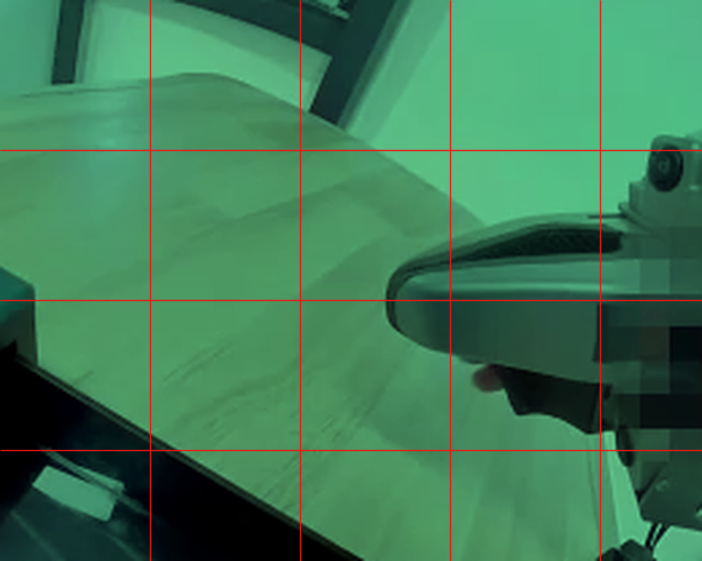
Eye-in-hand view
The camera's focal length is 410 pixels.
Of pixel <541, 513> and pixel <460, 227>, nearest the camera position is pixel <541, 513>.
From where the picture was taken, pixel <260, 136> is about 52.6 cm away.
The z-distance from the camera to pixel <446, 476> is 21.3 cm.
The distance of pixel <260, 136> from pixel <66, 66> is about 120.0 cm.
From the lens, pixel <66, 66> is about 120.0 cm away.
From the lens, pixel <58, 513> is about 9.0 cm away.
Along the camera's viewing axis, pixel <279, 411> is 18.4 cm out.
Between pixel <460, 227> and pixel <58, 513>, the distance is 60.1 cm.
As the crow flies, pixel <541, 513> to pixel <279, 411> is 18.6 cm.
